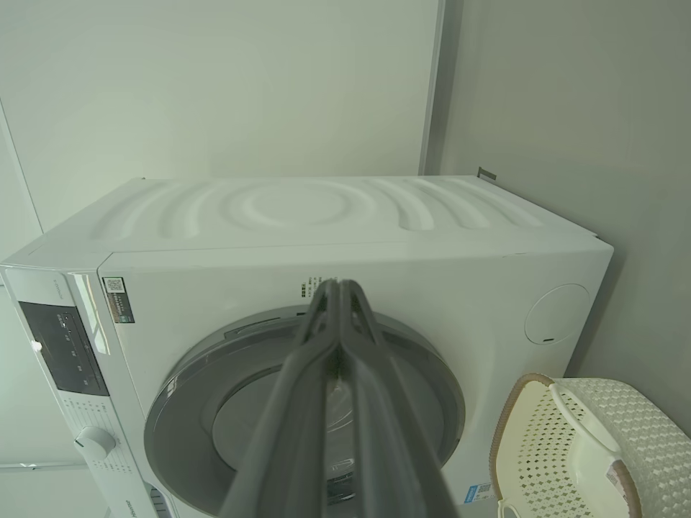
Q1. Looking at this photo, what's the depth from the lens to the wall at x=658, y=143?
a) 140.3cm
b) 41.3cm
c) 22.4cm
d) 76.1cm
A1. b

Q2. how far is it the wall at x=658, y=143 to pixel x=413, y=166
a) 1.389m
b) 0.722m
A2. b

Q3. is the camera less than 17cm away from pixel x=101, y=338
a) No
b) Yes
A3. a

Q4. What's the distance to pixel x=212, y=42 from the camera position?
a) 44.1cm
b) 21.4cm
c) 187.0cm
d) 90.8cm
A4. d

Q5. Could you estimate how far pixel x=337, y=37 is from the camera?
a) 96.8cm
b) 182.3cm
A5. a

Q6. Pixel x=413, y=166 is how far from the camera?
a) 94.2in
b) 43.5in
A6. b

